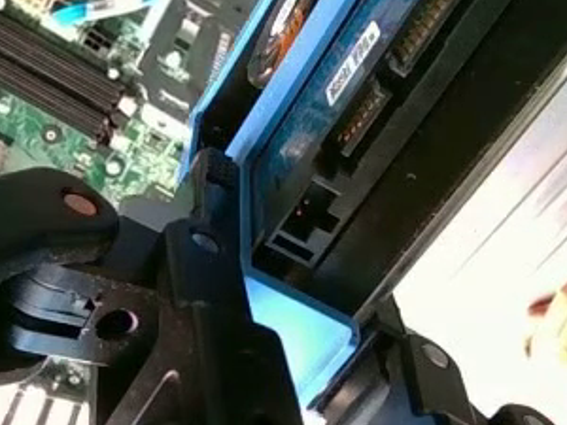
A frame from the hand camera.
Can you see whether the disk at column 358, row 51 or point column 208, row 322 is farther from the camera?
disk at column 358, row 51
Point column 309, row 240 is how far from the camera? Measure in cm. Number only.
13.3
How far is the disk at column 358, row 51 away from point column 14, row 50? Measure in cm. Number only.
31.2
Point column 14, row 50: how much farther than point column 395, row 339? Measure in cm. Number only.
25.8
Now find how far point column 110, row 272 is from point column 208, row 322. Measure in cm. Number only.
2.2
For this image, determine the depth of point column 465, row 350. Measure in cm. Number only.
51.0
From the viewpoint of this shot, is point column 505, row 33 under 9.1 cm away?
no
